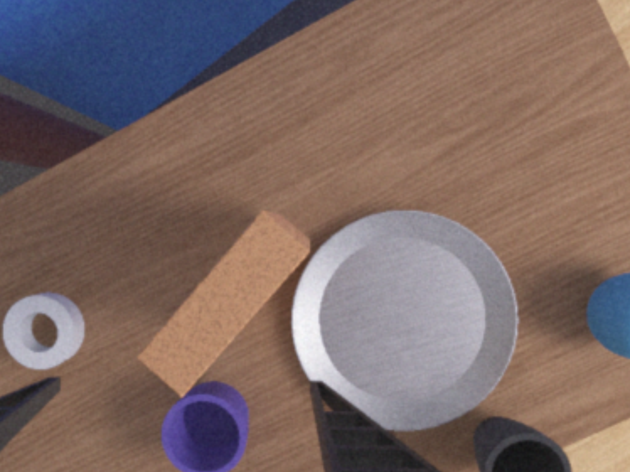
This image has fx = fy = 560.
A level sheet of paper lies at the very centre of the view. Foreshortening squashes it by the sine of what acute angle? around 89°
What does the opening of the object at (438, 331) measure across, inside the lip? around 6.6 in
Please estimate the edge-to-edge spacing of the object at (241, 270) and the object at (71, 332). around 4.0 in
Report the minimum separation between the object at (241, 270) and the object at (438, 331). around 0.4 in
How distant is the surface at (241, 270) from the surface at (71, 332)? around 9.1 in
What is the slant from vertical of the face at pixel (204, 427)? around 90°
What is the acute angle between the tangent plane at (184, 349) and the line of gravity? around 90°
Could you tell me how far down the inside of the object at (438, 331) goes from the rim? around 0.4 in
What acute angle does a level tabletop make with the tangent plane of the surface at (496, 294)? around 24°
